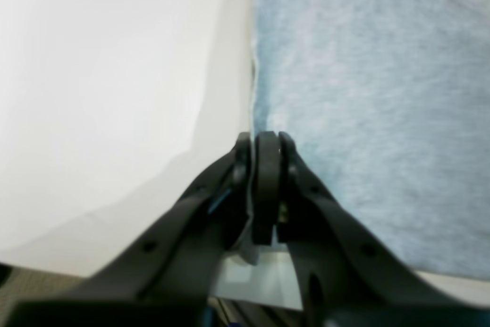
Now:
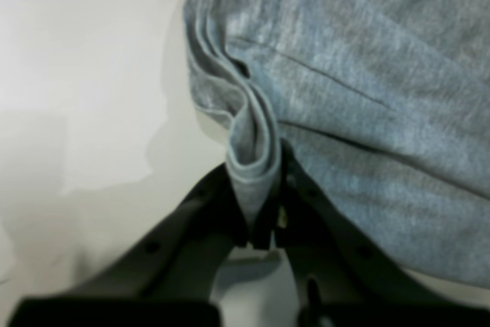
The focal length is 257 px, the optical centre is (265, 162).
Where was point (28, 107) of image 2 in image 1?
out of view
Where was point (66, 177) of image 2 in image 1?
out of view
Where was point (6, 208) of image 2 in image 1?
out of view
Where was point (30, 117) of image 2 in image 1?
out of view
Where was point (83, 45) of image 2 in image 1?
out of view
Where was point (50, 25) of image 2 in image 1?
out of view
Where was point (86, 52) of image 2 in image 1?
out of view
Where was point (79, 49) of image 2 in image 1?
out of view
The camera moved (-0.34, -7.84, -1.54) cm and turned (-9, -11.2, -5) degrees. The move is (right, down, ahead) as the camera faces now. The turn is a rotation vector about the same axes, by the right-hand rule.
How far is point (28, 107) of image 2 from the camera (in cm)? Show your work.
In image 1: out of view, so can't triangulate
Estimated depth ≈ 9.9 cm
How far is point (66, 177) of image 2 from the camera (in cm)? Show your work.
In image 1: out of view, so can't triangulate
Estimated depth ≈ 10.5 cm
